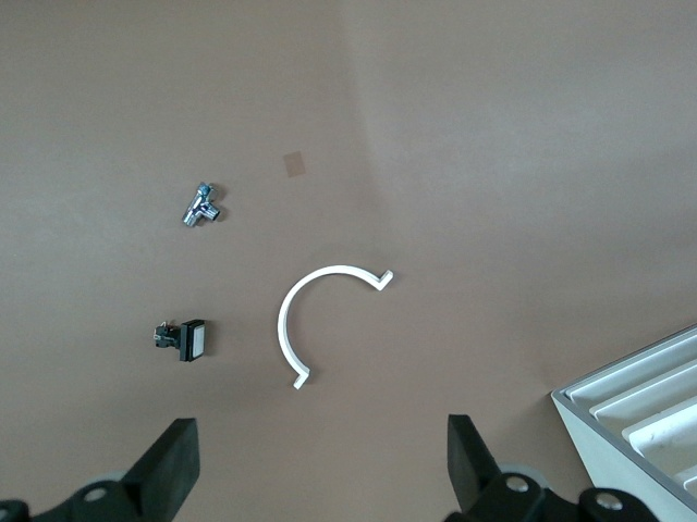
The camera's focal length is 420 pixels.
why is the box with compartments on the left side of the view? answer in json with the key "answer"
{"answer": "it isn't on the left, it's on the right side of the view"}
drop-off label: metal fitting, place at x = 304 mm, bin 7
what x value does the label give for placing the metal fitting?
the label gives an x value of 304 mm.
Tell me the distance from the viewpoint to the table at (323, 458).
0.589 meters
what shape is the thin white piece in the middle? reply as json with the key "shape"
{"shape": "open c-shaped curve"}
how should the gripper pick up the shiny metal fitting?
grip gently across its main tube
